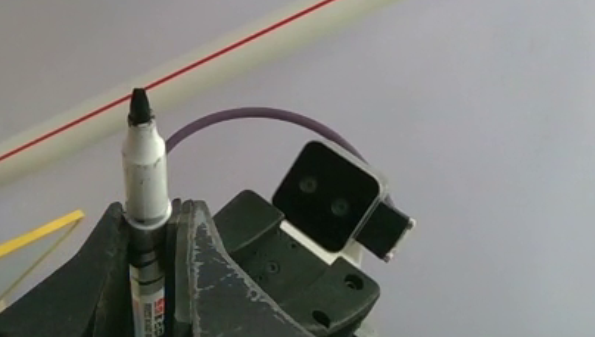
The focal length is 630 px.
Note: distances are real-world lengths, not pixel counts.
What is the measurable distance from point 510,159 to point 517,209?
6.1 centimetres

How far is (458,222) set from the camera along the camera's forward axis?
83.4 cm

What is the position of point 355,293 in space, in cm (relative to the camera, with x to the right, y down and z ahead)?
(2.1, 4.9, 26.3)

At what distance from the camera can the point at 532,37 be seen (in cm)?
81.9

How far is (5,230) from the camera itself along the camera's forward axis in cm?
84.9

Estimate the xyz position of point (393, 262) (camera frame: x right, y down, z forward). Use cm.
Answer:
(11.6, 11.6, 83.9)

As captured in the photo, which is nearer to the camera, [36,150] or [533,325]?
[36,150]

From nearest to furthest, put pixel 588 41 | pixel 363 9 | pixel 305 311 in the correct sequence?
pixel 305 311 → pixel 363 9 → pixel 588 41

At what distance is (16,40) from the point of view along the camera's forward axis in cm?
83.5

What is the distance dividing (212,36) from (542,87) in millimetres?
416

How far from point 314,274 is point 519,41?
0.645m

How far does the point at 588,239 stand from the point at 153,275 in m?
0.802

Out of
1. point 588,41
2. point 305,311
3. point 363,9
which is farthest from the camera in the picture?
point 588,41

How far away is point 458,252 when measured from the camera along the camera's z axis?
836 mm

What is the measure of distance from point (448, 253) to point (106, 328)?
791mm

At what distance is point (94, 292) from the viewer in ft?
0.294

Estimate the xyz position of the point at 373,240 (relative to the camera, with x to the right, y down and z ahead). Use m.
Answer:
(0.033, 0.032, 0.304)

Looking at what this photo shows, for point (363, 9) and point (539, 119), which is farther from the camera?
point (539, 119)

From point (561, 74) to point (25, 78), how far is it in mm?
700

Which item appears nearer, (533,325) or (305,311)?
(305,311)

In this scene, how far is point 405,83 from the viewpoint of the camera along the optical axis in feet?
2.713

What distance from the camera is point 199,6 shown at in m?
0.827

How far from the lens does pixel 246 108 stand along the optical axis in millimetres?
820
